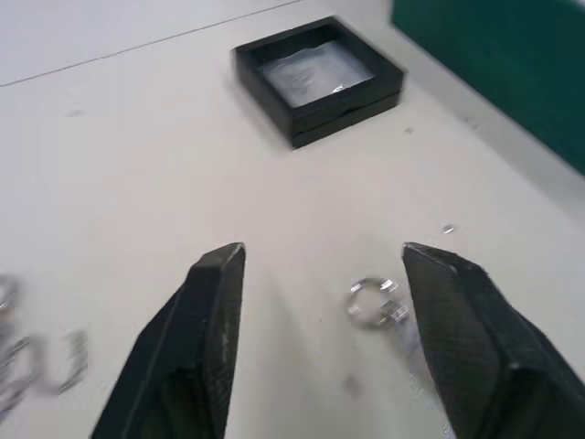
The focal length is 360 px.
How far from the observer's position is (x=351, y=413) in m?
0.12

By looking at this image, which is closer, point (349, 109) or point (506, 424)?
point (506, 424)

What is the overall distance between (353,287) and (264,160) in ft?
0.26

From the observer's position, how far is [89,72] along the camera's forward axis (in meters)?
0.23

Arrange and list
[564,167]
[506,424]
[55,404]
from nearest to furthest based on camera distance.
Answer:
[506,424] → [55,404] → [564,167]

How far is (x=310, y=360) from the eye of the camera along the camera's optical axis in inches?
4.91

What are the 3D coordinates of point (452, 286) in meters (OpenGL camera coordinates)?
(0.032, -0.014, -0.071)

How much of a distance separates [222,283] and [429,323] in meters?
0.05

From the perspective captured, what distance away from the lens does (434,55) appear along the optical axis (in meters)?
0.22

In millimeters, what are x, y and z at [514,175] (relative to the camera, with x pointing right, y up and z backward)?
(106, 21, -170)

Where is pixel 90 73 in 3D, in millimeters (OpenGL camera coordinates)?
(-130, 93, -229)

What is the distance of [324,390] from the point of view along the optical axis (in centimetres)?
11.9

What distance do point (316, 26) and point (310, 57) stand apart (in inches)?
0.71

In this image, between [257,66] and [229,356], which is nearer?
[229,356]

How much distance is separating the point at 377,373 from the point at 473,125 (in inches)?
5.51

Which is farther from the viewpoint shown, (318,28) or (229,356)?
(318,28)

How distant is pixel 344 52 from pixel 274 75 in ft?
0.14

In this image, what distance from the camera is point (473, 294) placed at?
0.07 meters

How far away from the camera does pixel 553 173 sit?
17.0cm

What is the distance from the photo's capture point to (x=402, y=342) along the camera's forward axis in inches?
5.01

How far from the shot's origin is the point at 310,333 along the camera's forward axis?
0.428 feet

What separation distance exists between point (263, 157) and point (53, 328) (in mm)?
115

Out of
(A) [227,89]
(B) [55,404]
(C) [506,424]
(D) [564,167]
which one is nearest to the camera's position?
(C) [506,424]
